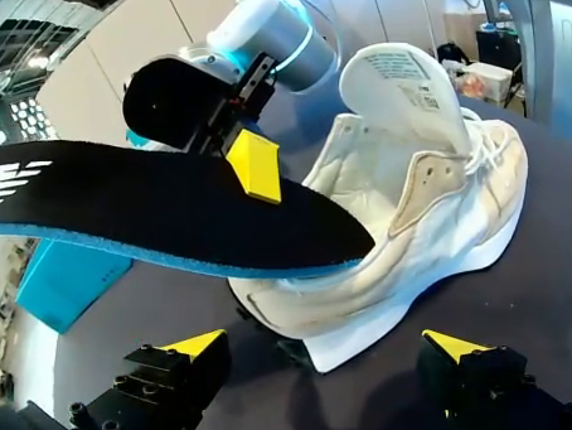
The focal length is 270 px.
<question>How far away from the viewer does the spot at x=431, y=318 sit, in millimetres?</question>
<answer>162</answer>
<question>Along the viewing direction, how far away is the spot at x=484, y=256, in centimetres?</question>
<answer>15.8</answer>
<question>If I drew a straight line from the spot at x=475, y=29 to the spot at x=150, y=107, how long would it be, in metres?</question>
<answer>3.023</answer>
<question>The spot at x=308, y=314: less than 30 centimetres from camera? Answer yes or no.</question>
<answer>yes</answer>
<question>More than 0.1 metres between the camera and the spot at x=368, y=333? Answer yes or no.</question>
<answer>yes</answer>
